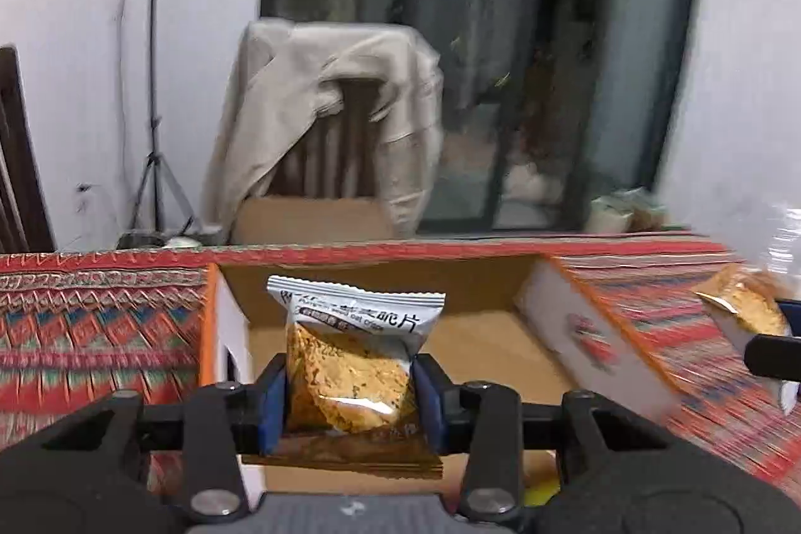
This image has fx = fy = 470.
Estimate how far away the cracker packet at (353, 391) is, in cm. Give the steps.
Physical size ~ 5.5 cm
Edge pixels: (352, 470), (356, 287)
Size in the image = sqrt((356 - 352)**2 + (470 - 287)**2) = 183 px
Distance from the camera = focal length * physical size / size in the image = 470 * 5.5 / 183 = 14.1 cm
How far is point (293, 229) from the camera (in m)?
1.031
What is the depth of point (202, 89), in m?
1.518
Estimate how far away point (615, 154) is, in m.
2.265
